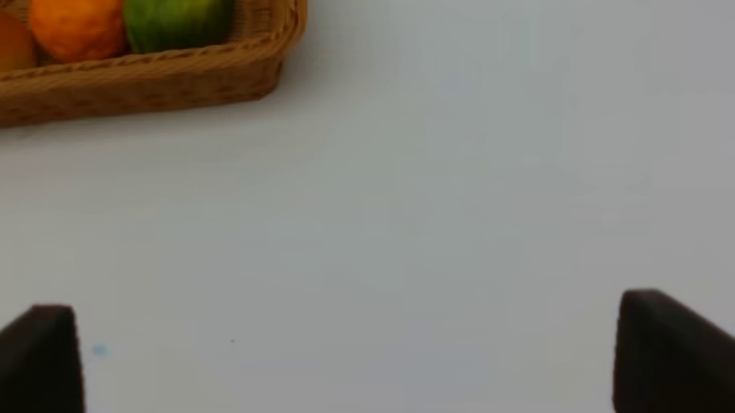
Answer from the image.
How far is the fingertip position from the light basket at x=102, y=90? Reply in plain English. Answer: Distance from the claw tips to the light basket is estimated at 42.0 cm.
